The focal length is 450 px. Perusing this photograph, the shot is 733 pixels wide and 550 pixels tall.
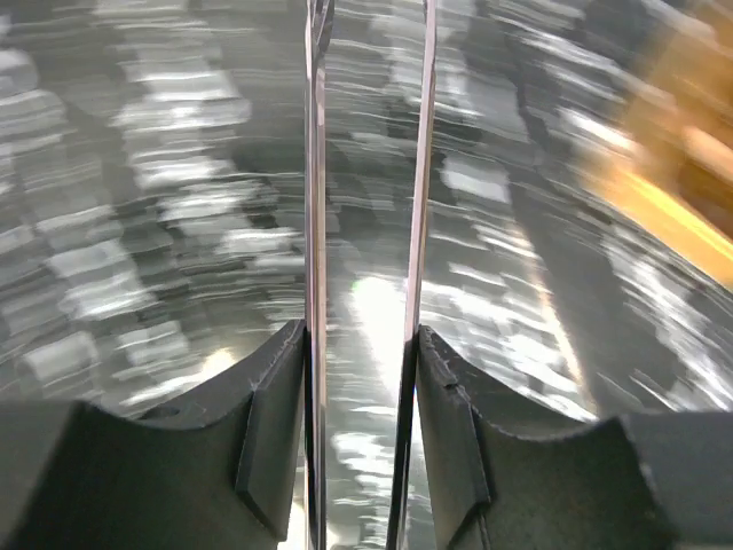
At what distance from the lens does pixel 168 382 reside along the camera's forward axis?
0.364 meters

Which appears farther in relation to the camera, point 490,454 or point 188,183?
point 188,183

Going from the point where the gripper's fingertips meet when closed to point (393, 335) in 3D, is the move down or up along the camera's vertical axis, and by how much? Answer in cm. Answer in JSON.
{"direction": "down", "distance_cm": 2.8}

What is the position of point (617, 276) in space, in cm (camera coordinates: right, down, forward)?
(22.6, -0.2, 40.2)

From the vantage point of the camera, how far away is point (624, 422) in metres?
0.037

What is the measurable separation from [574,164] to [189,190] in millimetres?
333

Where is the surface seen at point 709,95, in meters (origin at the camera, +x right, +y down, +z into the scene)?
(0.279, -0.150, 0.361)

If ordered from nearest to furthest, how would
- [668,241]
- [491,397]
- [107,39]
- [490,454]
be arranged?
[490,454], [491,397], [107,39], [668,241]

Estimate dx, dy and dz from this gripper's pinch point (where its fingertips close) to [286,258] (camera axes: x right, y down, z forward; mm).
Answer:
(-66, -37, 223)

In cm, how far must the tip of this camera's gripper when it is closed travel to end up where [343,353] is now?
23.4

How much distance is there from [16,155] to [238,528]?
0.402 metres

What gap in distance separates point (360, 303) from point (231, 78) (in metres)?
0.214

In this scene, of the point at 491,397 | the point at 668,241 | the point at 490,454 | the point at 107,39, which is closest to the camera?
the point at 490,454

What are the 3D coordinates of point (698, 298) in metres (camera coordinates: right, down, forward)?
(0.307, 0.018, 0.410)

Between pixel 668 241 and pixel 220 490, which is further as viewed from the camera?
pixel 668 241

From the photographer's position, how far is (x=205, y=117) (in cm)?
36.4

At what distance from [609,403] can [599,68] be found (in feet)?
0.997

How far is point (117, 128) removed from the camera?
35.8 centimetres

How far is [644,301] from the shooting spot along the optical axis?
405mm

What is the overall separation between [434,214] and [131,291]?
25.9 cm

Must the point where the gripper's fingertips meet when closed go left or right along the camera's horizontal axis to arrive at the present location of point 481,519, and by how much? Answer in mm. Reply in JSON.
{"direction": "right", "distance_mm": 20}

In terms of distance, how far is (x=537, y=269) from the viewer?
0.394 m

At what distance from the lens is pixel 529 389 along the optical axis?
1.296 ft

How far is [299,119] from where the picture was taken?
37.2 centimetres

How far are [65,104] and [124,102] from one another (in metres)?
0.045

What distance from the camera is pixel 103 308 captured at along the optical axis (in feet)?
1.175
